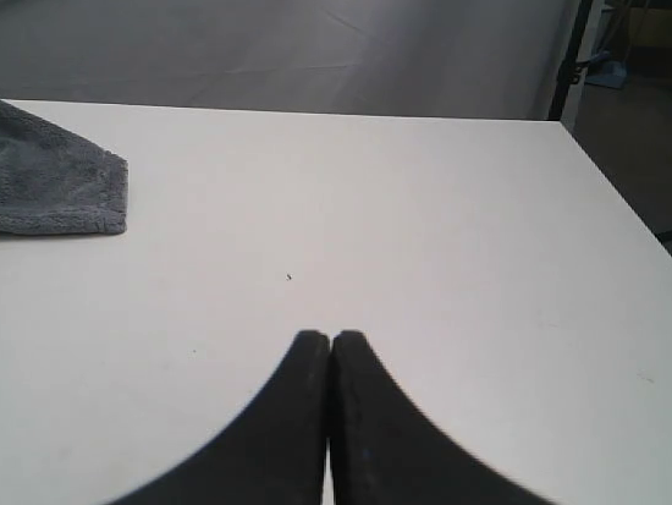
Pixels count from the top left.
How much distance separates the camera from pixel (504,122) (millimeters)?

654 millimeters

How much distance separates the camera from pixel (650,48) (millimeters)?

2787 millimeters

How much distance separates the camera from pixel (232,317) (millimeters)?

379 millimeters

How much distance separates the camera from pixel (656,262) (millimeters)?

464 millimeters

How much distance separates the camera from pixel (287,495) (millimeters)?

62 millimeters

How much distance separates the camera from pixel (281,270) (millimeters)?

422 millimeters

